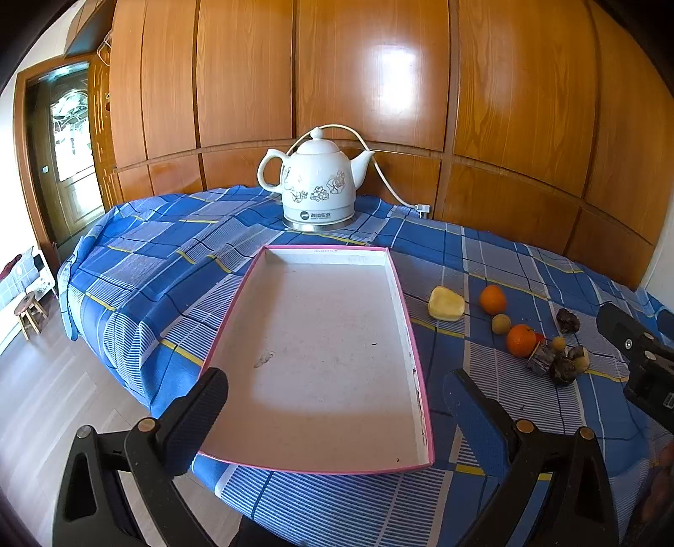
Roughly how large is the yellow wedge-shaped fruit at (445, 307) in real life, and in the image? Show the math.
True size ≈ 3.6 cm
Edge pixels: (442, 320), (451, 290)
Size in the image = √((451 − 442)² + (320 − 290)²) = 31 px
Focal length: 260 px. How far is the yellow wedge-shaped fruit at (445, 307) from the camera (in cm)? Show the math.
Depth = focal length × true size ÷ size in the image = 260 × 3.6 ÷ 31 = 30.2 cm
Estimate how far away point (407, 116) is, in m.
0.465
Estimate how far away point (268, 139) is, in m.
0.610
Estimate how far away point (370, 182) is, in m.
0.598
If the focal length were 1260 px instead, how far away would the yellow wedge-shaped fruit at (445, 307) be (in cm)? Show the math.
Depth = focal length × true size ÷ size in the image = 1260 × 3.6 ÷ 31 = 146.3 cm
